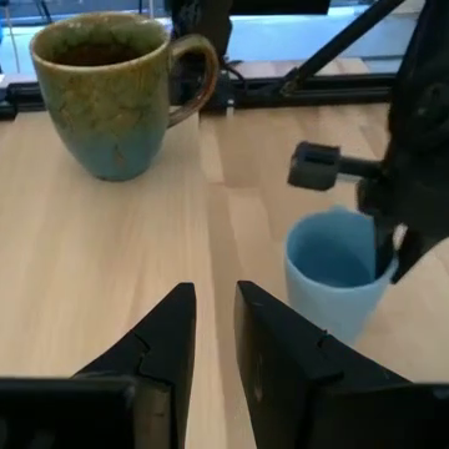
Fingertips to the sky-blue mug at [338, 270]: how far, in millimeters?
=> Roughly 304 mm.
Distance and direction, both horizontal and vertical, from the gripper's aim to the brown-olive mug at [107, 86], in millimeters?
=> 60 mm left; 53 mm up.
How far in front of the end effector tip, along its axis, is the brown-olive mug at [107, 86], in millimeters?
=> Roughly 203 mm.
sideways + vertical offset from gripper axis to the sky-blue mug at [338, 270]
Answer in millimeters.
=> 140 mm right; 110 mm down.
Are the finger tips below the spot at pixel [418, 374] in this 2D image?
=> No.
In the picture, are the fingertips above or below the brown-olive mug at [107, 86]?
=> Below.
